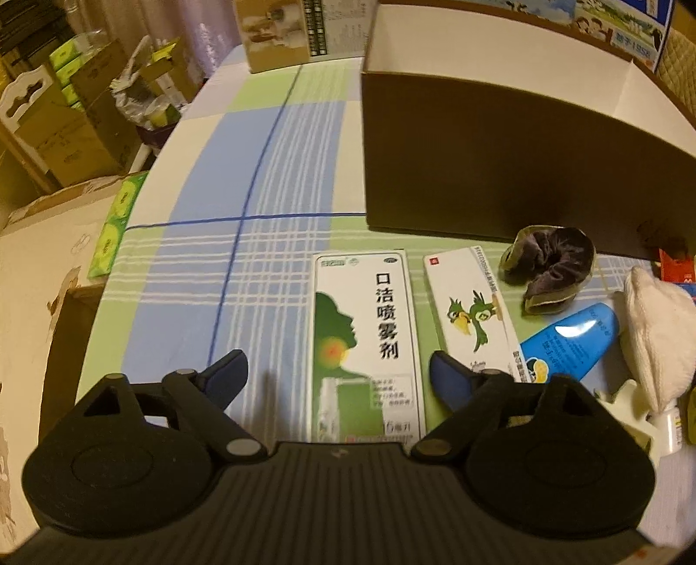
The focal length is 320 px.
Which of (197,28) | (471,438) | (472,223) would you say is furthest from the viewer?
(197,28)

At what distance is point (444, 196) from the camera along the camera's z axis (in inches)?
7.58

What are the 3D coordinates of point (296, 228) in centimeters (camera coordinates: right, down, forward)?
(-3.3, -3.6, 24.1)

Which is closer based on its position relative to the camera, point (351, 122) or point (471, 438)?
point (471, 438)

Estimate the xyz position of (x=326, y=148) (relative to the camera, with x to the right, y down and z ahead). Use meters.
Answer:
(-0.012, -0.119, 0.286)

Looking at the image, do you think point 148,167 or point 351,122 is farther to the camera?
point 148,167

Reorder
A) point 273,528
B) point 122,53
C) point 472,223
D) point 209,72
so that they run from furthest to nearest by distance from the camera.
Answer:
point 209,72, point 122,53, point 472,223, point 273,528

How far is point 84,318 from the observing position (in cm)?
44.9

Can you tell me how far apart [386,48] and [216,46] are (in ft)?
4.176

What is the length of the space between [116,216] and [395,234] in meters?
0.592

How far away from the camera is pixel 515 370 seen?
5.44 inches

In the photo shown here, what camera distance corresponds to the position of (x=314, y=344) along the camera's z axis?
16.0 cm

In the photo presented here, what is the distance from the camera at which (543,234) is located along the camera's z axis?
18.4 centimetres

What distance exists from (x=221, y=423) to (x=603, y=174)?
0.741ft

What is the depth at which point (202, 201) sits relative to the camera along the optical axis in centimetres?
26.8

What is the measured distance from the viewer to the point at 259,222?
248 millimetres

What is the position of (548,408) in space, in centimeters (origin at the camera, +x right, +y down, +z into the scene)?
(5.4, 3.4, 6.6)

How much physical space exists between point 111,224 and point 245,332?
1.766ft

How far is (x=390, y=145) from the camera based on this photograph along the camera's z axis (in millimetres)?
166

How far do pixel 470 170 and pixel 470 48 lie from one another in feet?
0.807

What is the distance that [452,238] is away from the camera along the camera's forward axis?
0.224 metres

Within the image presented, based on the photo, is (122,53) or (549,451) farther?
(122,53)

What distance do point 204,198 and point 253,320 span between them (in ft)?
0.445
